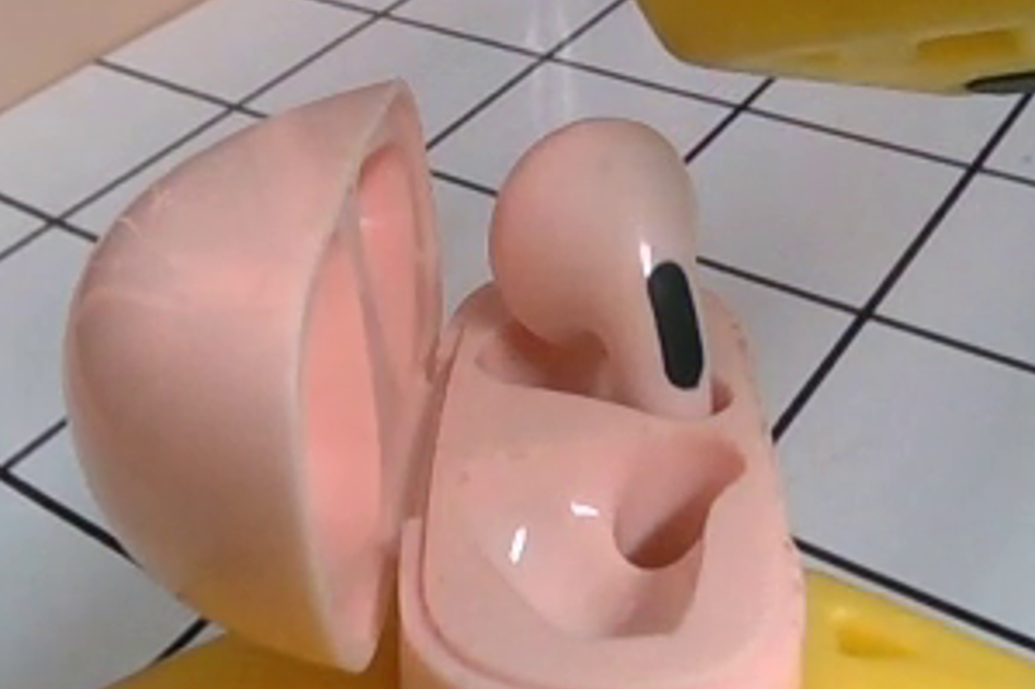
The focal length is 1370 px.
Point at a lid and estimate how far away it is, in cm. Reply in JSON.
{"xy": [254, 330], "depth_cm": 6.3}
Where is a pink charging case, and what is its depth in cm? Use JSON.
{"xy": [306, 458], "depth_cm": 6.2}
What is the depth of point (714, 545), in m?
0.071
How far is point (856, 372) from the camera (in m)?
0.432
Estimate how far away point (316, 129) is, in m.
0.080
